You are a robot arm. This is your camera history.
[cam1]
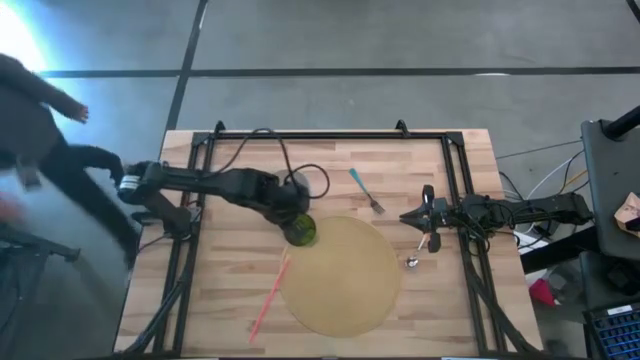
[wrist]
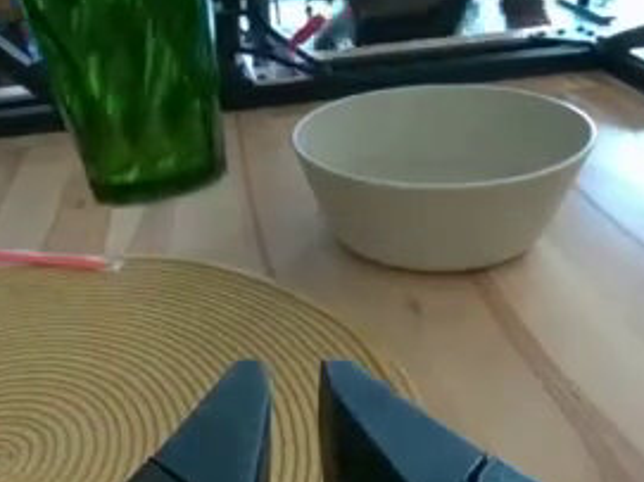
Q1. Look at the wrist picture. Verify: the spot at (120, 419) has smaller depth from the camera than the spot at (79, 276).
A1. Yes

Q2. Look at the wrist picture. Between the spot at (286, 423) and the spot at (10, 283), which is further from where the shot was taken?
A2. The spot at (10, 283)

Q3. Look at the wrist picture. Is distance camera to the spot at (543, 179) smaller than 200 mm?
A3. No

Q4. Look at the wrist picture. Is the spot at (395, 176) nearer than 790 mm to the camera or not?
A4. Yes

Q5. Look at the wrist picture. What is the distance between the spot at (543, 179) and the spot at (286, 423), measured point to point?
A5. 176 mm

